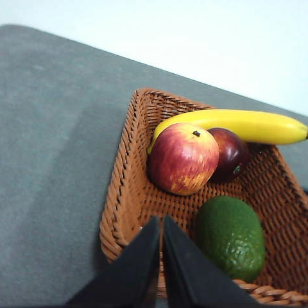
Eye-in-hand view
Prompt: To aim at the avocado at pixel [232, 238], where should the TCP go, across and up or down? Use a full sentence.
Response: The alignment correction needed for the avocado at pixel [232, 238] in the gripper frame is 2.0 inches to the right and 2.5 inches down.

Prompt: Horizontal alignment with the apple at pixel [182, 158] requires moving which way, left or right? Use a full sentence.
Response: The apple at pixel [182, 158] lies to the gripper's right.

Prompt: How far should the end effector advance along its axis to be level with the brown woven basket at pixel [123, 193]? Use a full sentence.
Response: Projected onto the approach axis, the distance from the fingertips to the brown woven basket at pixel [123, 193] comes to 3.4 inches.

